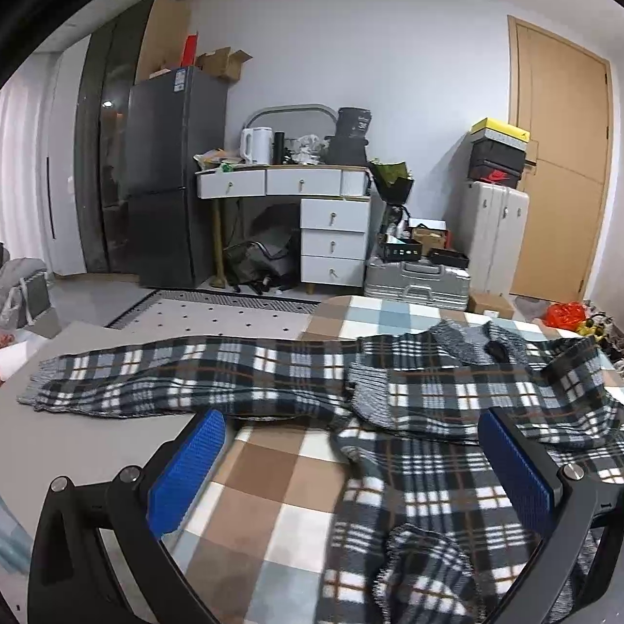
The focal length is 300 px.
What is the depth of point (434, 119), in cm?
143.3
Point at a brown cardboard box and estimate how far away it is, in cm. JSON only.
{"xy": [491, 305], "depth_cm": 131.0}
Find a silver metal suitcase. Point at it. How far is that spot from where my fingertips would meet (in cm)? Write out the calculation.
Where the fingertips would meet: at (349, 404), depth ≈ 13.1 cm
Silver metal suitcase: at (422, 284), depth ≈ 124.9 cm
Ahead = object depth - fingertip depth = 124.9 - 13.1 = 111.8 cm
Right of the fingertips ≈ 30.8 cm
Down from the fingertips ≈ -21.7 cm
Distance = sqrt(ahead^2 + right^2 + down^2) = sqrt(111.8^2 + 30.8^2 + (-21.7)^2) = 118.0 cm
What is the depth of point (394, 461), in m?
0.283
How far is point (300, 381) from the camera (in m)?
0.363
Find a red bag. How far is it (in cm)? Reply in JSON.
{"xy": [567, 316], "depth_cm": 143.0}
